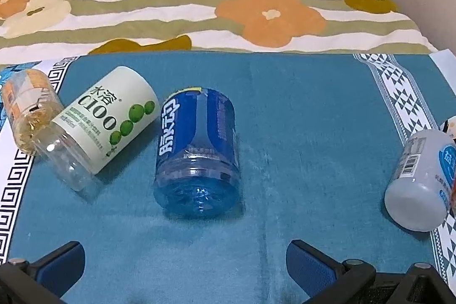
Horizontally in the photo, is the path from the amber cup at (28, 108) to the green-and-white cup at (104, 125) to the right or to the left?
right
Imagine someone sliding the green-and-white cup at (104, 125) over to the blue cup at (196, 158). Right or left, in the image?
right
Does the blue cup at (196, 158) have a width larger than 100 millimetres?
no
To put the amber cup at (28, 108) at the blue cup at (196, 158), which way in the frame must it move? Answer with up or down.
down
